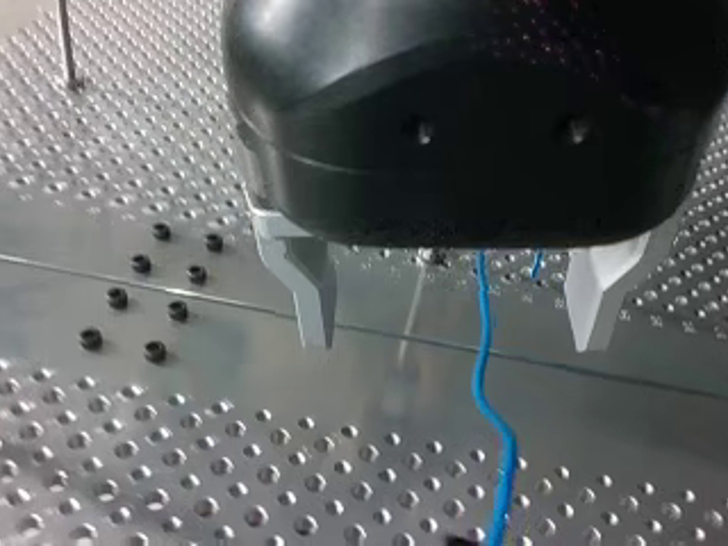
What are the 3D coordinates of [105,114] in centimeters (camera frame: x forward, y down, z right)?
(50.4, -11.2, -18.2)

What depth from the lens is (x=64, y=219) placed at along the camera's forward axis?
407 mm

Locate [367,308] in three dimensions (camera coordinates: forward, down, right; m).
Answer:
(0.383, 0.020, 0.002)

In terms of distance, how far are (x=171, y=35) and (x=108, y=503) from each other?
18.34 inches

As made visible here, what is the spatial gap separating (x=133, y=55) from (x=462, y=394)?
0.41 metres

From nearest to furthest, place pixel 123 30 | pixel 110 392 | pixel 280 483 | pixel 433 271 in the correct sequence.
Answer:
1. pixel 280 483
2. pixel 110 392
3. pixel 433 271
4. pixel 123 30

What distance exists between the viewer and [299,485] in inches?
11.44

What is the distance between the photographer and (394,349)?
1.184ft

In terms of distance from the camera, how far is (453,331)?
0.38 metres

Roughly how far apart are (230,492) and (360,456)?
2.29 inches

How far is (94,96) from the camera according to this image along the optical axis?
0.52 metres

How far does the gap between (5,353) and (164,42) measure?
0.37 metres

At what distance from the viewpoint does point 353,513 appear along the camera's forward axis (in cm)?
28.3

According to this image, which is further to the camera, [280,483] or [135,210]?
[135,210]

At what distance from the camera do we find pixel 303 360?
34.6cm

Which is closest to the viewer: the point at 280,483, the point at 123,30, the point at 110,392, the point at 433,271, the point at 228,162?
the point at 280,483

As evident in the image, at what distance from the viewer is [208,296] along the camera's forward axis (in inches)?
14.71

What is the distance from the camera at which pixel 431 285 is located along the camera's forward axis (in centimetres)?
40.6

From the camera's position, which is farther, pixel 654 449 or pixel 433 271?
pixel 433 271

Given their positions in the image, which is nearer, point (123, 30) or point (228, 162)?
point (228, 162)

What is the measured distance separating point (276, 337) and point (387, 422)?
0.246ft

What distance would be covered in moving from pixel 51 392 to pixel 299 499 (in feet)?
0.40

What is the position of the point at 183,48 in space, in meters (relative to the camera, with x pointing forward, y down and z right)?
(0.606, -0.191, -0.154)
